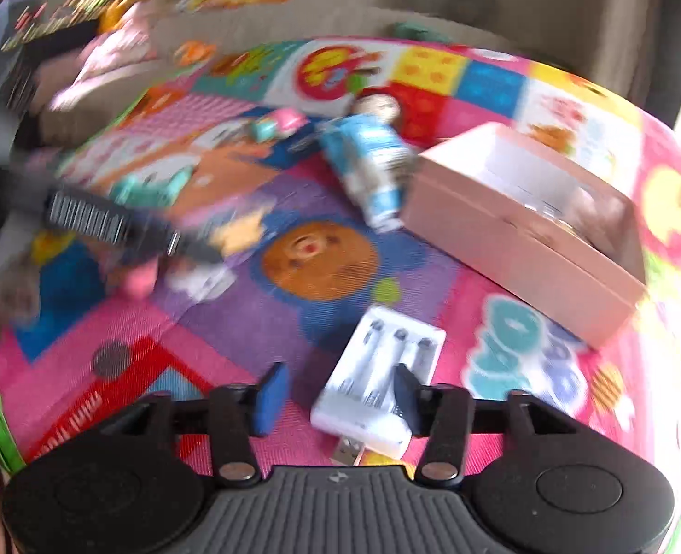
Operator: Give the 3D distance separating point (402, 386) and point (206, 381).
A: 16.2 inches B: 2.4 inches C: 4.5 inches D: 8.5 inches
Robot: C
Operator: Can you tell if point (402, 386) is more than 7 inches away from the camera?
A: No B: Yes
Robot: A
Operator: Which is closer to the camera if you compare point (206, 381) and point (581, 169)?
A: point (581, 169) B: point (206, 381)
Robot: B
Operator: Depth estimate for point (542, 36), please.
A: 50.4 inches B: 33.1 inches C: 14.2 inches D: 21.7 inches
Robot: B
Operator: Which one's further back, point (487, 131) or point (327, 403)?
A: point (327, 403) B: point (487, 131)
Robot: B
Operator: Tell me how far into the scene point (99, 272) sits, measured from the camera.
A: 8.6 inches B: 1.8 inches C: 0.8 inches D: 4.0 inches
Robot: A
